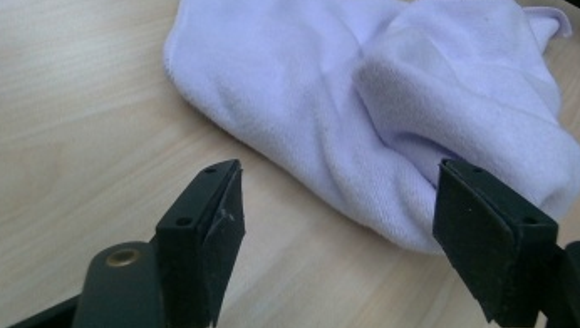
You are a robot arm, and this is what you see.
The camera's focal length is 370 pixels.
the spot at pixel (143, 49) depth value (cm): 23.0
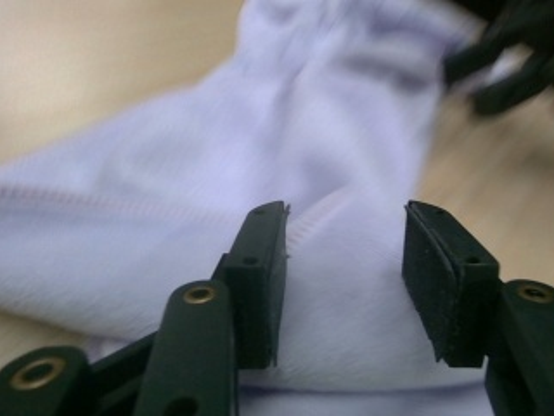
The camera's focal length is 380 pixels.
the spot at pixel (283, 181) depth value (cm): 19.5
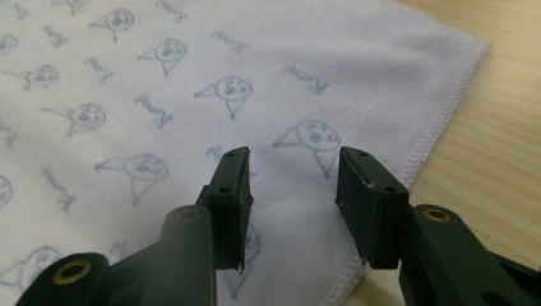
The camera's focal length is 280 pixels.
the spot at pixel (112, 79) depth value (cm): 16.3
